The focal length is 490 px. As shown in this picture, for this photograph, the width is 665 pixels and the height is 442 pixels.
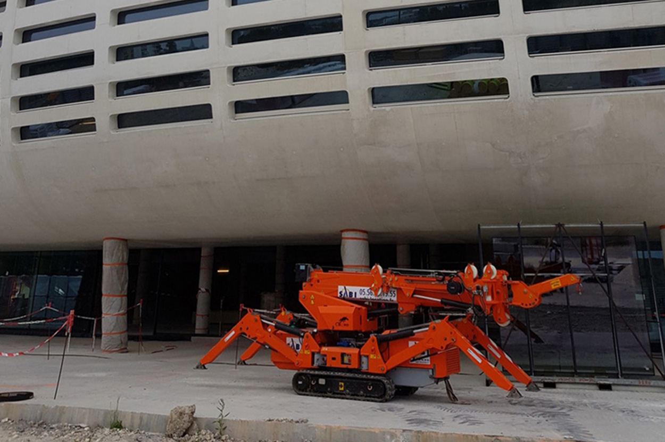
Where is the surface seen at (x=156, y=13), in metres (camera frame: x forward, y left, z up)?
(14.12, 5.03, 5.93)

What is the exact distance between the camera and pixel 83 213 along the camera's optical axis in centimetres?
1627

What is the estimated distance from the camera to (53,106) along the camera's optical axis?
1502cm

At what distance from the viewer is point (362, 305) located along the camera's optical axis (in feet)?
32.9

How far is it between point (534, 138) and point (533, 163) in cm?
62

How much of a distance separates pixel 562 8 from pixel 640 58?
78.8 inches

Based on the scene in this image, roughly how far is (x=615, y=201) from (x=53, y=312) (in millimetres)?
24512

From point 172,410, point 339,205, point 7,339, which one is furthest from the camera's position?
point 7,339

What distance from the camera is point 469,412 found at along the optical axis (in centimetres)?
822

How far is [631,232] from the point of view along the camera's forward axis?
44.1 ft

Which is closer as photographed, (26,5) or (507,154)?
(507,154)

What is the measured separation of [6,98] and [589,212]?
1731 centimetres

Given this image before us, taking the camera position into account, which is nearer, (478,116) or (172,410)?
(172,410)

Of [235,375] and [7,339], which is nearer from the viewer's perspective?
[235,375]

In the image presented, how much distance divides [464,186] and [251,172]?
5691 mm

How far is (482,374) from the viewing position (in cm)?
1268

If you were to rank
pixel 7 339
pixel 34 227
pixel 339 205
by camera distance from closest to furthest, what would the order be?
1. pixel 339 205
2. pixel 34 227
3. pixel 7 339

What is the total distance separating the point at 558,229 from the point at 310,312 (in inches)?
282

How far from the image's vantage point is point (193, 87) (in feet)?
44.2

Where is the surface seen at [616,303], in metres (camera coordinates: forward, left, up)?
(12.27, -7.07, -2.06)

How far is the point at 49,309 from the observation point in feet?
78.5

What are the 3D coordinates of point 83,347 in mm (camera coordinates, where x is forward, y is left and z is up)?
(18953, 9556, -4855)

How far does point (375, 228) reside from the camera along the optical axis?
14703 mm
